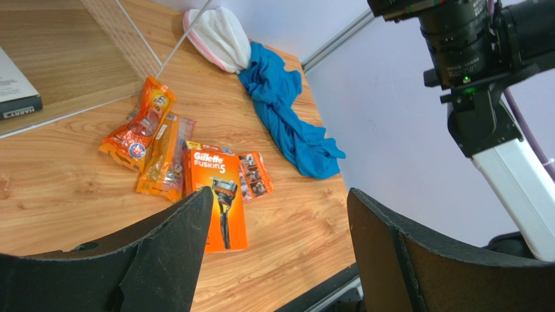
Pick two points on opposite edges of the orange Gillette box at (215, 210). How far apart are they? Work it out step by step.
Actual size ≈ 19.5 cm
Endpoints: (209, 145), (219, 251)
Size in the image = √((219 − 209)² + (251 − 145)²) = 106 px
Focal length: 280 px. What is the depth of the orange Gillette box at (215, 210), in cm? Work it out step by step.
Distance = focal length × actual size / size in the image = 280 × 19.5 / 106 = 51.5 cm
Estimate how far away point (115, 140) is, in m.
0.426
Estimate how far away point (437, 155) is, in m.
0.772
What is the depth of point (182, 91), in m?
0.590
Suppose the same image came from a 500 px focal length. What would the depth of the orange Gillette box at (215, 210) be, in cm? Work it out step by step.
Distance = focal length × actual size / size in the image = 500 × 19.5 / 106 = 92.0 cm
